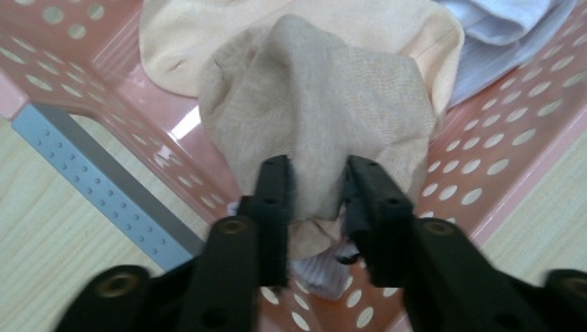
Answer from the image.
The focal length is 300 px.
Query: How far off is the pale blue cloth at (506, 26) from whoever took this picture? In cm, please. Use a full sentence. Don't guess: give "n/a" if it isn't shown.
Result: The pale blue cloth at (506, 26) has a depth from the camera of 15.0 centimeters.
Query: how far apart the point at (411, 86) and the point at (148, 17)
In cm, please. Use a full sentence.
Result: The actual distance between the point at (411, 86) and the point at (148, 17) is close to 15.0 centimeters.
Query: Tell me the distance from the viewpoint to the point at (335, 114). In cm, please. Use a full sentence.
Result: Seen from the camera, the point at (335, 114) lies at a depth of 10.7 centimeters.
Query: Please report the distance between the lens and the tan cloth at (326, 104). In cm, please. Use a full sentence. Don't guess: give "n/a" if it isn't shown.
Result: The scene depth at the tan cloth at (326, 104) is 10.2 centimeters.
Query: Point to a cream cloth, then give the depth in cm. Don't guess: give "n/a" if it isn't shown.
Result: (386, 26), 15.7 centimeters
